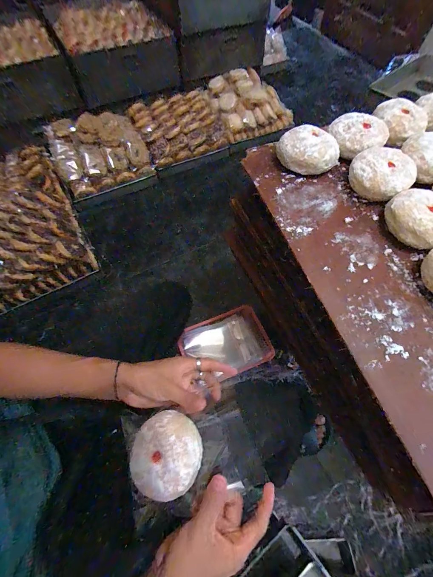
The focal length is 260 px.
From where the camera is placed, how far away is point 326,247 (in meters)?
0.360

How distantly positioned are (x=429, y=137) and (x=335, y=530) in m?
0.896

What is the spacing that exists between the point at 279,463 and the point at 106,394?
2.082ft

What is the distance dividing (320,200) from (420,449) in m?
0.329

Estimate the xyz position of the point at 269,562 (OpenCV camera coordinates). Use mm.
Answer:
(91, 477, 447)

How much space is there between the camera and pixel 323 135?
1.304 feet

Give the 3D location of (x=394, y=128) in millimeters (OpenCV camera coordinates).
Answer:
(289, -260, 419)

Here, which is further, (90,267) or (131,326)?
(131,326)

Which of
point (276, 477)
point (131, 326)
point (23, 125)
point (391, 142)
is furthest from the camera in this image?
point (23, 125)

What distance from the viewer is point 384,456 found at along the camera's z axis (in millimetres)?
680

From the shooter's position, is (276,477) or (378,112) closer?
(378,112)

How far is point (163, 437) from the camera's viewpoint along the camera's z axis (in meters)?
0.306

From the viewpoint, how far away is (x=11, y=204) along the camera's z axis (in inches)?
39.94

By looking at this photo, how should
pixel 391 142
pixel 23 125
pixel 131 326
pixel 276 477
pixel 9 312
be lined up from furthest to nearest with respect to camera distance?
pixel 23 125, pixel 131 326, pixel 9 312, pixel 276 477, pixel 391 142

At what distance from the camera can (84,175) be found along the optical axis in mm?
1179

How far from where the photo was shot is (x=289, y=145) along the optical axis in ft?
1.287

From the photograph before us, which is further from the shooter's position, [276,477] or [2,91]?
[2,91]

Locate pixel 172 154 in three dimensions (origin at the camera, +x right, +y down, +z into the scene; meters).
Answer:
(-0.215, -0.657, 1.258)

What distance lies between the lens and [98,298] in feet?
3.448

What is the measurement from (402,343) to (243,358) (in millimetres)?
582

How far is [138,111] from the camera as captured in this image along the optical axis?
1.321 metres

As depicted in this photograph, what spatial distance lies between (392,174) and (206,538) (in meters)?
0.503

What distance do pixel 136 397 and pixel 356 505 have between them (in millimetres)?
732
